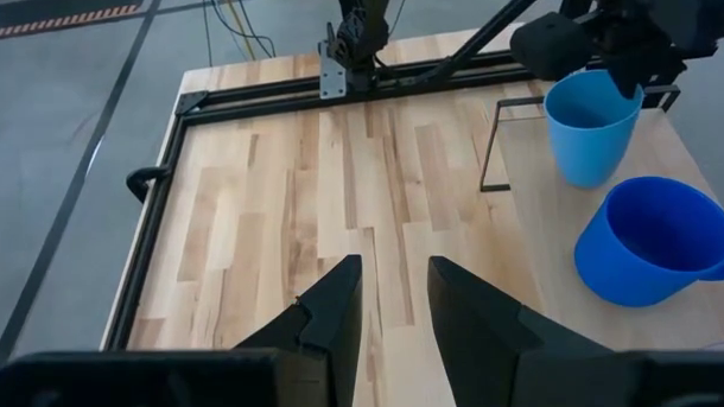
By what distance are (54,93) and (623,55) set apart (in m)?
3.288

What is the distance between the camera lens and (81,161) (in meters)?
2.149

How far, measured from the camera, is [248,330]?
535mm

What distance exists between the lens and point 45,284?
1.714 m

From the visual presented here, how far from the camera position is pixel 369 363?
485mm

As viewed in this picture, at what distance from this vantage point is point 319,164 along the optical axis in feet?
2.270

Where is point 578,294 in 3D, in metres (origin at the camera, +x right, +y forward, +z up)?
(0.202, 0.357, -0.085)

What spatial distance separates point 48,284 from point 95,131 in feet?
3.302

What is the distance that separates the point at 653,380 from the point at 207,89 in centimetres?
99.7

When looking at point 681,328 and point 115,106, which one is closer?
point 681,328

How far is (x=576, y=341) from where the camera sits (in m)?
0.060

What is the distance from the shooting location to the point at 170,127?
81.7 cm

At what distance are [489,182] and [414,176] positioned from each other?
0.394 feet

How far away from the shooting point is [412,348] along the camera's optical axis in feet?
1.608

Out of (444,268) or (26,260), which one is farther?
(26,260)

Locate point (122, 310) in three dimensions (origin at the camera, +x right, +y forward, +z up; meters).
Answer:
(-0.353, 0.561, -0.158)

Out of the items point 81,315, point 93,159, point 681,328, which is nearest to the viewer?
point 681,328

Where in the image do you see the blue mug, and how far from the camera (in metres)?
[654,243], 0.347 metres
